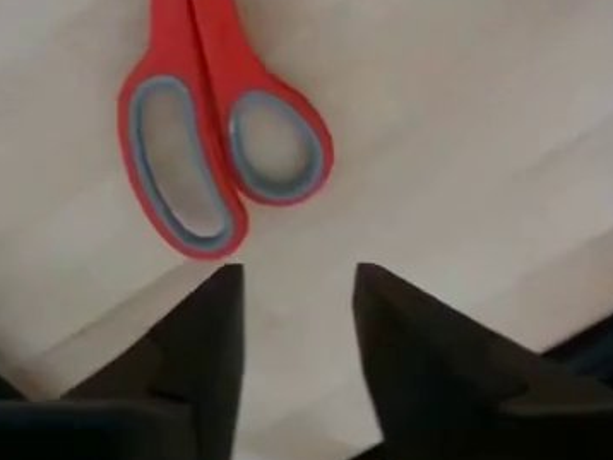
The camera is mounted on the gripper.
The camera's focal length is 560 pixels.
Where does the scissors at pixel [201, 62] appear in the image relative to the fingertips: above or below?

The scissors at pixel [201, 62] appears above the fingertips in the image.

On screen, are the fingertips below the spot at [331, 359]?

No.

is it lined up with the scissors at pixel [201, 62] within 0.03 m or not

No

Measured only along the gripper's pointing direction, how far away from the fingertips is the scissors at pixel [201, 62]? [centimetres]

Moving straight along its axis, the tool tip reaches the level of the scissors at pixel [201, 62] after 8.9 cm.

